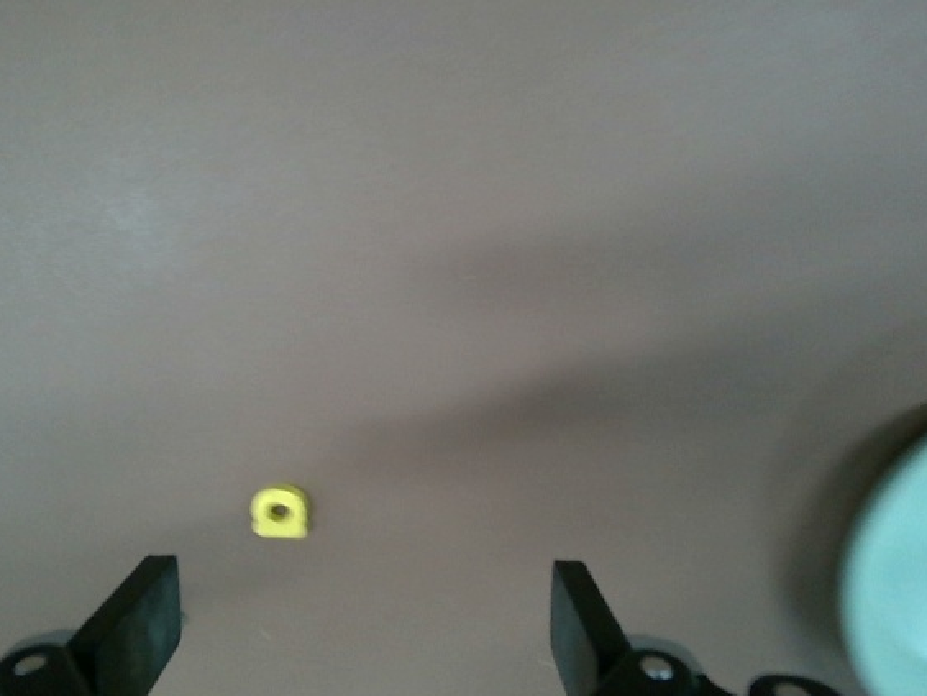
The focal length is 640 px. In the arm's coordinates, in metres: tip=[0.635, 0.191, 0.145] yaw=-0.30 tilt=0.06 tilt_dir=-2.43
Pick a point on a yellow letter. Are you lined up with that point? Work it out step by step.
Yellow letter: at (278, 512)
Spot straight below the gripper: (396, 419)
Gap right in the picture ~ -0.061 m
Gap up in the picture ~ -0.048 m
Picture right, in the arm's axes = (cos(yaw), sin(yaw)) = (cos(-0.30), sin(-0.30)) = (0.955, -0.296)
Picture up, in the arm's axes = (-sin(yaw), cos(yaw)) = (0.296, 0.955)
Move = gap right * picture right + gap up * picture up = -0.061 * (0.955, -0.296) + (-0.048) * (0.296, 0.955) = (-0.072, -0.028) m
Goal = tip + move = (0.635, 0.191) + (-0.072, -0.028) = (0.563, 0.163) m
Length of the move = sqrt((-0.072)**2 + (-0.028)**2) = 0.077 m
Lined up (within 0.02 m)? 0.077 >= 0.02, so no
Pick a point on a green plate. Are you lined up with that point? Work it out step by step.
Green plate: at (898, 606)
Spot straight below the gripper: (396, 419)
Gap right in the picture ~ 0.244 m
Gap up in the picture ~ -0.096 m
Picture right, in the arm's axes = (cos(yaw), sin(yaw)) = (cos(-0.30), sin(-0.30)) = (0.955, -0.296)
Picture up, in the arm's axes = (-sin(yaw), cos(yaw)) = (0.296, 0.955)
Move = gap right * picture right + gap up * picture up = 0.244 * (0.955, -0.296) + (-0.096) * (0.296, 0.955) = (0.205, -0.164) m
Goal = tip + move = (0.635, 0.191) + (0.205, -0.164) = (0.840, 0.027) m
Length of the move = sqrt(0.205**2 + (-0.164)**2) = 0.263 m
Lined up (within 0.02 m)? 0.263 >= 0.02, so no
